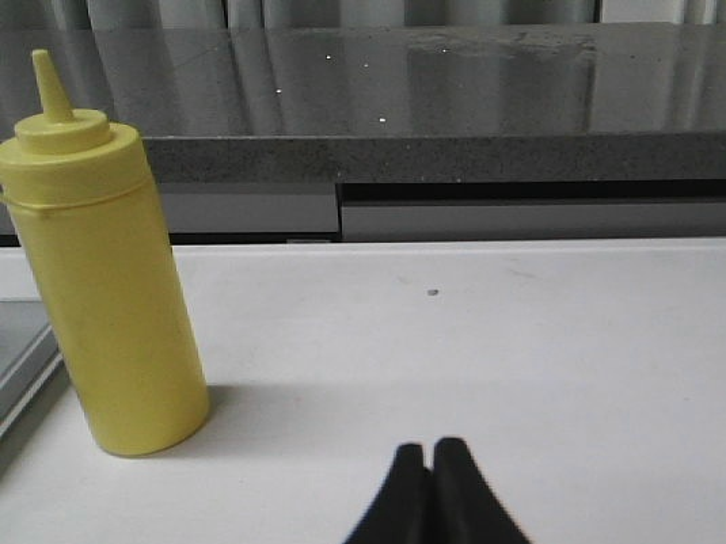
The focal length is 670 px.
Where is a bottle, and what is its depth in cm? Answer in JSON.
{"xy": [105, 278], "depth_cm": 30.1}
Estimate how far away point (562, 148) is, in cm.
53.4
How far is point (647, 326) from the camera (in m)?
0.459
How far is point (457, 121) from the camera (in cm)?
56.9
